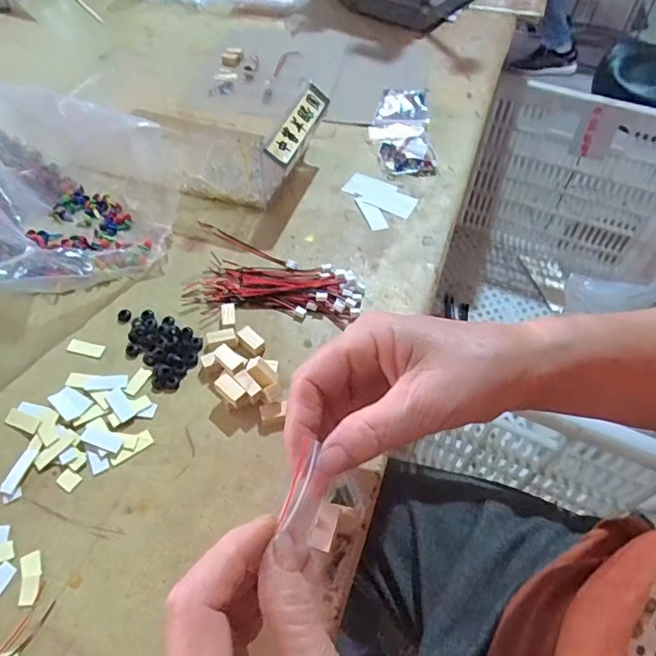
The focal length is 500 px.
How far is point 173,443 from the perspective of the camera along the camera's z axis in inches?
12.91

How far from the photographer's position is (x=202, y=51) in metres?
0.658

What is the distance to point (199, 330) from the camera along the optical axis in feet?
1.241

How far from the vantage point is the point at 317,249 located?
1.430ft

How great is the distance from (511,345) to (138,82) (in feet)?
1.693

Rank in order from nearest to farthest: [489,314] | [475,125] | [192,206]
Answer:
[192,206]
[475,125]
[489,314]

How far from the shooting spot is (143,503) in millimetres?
303

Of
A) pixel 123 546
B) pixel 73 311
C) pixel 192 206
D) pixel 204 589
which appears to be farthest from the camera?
pixel 192 206

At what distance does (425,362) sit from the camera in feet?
0.740

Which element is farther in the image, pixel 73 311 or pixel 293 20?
pixel 293 20

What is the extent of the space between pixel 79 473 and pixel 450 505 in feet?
1.129

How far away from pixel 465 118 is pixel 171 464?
0.486 meters

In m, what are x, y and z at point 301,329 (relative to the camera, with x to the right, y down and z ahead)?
(-0.021, 0.001, 0.384)

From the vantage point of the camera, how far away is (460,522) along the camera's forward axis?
1.595ft

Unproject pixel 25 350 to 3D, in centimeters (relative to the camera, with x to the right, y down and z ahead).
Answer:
(-22.6, 1.6, 37.0)

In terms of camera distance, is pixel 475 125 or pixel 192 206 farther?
pixel 475 125

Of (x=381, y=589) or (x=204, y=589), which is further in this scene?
(x=381, y=589)

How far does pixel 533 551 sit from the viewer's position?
44.1 centimetres

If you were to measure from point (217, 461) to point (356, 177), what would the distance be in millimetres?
313

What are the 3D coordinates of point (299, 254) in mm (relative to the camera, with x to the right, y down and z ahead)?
(-25, -64, 432)

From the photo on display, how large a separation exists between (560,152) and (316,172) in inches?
23.68

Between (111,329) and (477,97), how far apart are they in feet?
1.604

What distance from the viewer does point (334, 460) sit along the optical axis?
0.220 m
